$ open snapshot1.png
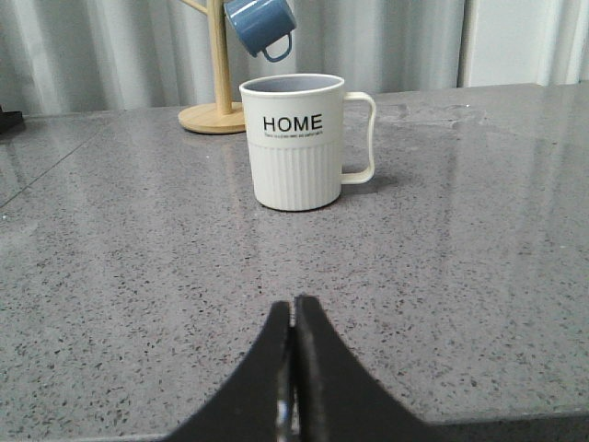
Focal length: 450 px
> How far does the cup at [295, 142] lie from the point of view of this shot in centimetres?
32.8 cm
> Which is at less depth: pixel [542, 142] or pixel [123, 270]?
pixel [123, 270]
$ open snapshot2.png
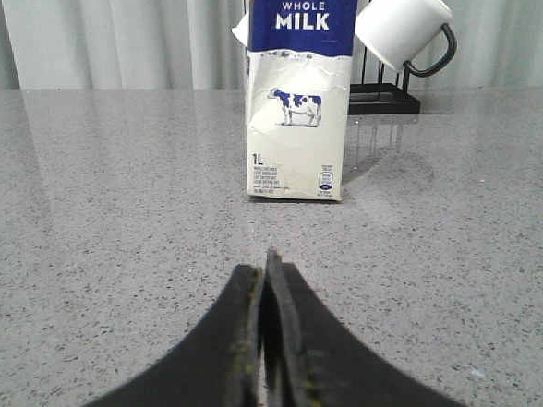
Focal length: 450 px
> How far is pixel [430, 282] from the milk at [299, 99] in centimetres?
14.8 cm
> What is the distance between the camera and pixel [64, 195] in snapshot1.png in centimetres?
42.0 cm
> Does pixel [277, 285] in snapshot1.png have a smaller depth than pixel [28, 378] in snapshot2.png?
nope
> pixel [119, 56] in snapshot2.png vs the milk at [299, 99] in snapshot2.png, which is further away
pixel [119, 56] in snapshot2.png
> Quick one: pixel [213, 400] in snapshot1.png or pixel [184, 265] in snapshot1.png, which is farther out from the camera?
pixel [184, 265] in snapshot1.png
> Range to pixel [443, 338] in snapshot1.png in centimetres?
22.2 cm
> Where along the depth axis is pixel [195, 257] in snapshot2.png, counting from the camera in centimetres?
28.6 cm
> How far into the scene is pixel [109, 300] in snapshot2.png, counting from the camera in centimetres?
24.7 cm
